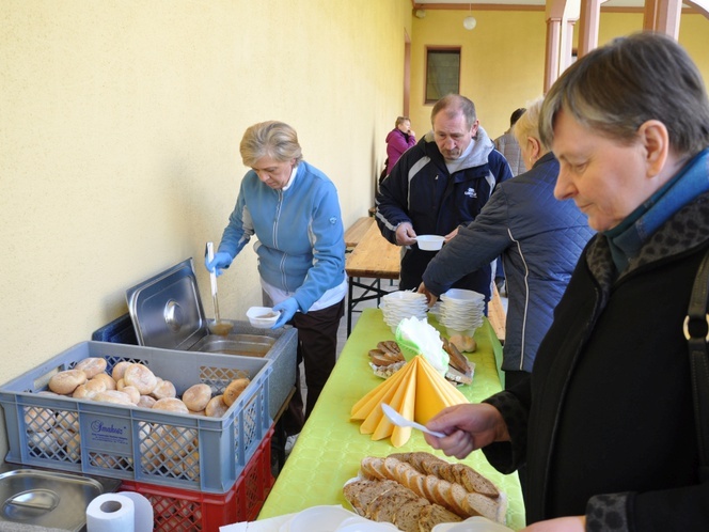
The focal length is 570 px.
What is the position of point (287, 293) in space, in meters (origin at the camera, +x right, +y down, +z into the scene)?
(-0.31, 0.13, 2.65)

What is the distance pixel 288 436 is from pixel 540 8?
12808mm

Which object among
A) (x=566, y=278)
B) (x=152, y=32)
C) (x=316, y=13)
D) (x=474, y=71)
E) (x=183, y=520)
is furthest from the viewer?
(x=474, y=71)

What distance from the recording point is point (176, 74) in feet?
7.80

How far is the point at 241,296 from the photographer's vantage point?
127 inches

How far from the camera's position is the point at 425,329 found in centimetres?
187

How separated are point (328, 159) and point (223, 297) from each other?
8.60ft

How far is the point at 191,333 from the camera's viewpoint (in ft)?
7.57

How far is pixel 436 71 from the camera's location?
13435 mm

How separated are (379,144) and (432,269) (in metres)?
7.59

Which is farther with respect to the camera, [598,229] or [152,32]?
[152,32]

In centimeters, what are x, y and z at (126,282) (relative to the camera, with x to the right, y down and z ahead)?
(-83, 6, 209)

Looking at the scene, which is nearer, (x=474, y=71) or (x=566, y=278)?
(x=566, y=278)

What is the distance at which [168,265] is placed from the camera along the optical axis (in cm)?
242

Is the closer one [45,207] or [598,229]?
[598,229]

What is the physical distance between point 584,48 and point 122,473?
14.3 ft

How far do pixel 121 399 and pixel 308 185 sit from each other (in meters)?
1.24

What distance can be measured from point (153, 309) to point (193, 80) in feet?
3.49

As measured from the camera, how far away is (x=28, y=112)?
1.57 m

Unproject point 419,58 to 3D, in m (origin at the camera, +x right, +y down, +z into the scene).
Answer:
(1.51, -4.85, 13.33)

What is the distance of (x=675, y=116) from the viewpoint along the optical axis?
0.73 meters

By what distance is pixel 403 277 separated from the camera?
3.22m

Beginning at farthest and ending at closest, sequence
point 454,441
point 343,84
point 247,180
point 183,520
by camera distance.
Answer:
point 343,84 > point 247,180 > point 183,520 > point 454,441
